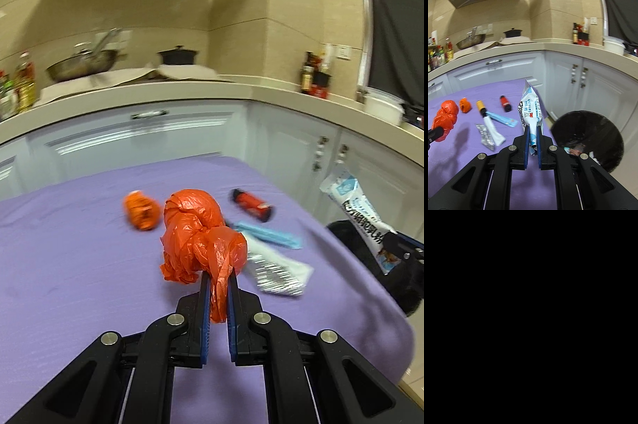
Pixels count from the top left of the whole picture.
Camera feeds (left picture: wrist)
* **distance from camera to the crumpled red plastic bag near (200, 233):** 12.8 cm
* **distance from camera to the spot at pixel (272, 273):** 20.2 cm
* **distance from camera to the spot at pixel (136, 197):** 27.0 cm
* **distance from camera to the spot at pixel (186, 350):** 6.1 cm
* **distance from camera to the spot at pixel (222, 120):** 77.6 cm
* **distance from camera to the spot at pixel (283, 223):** 29.4 cm
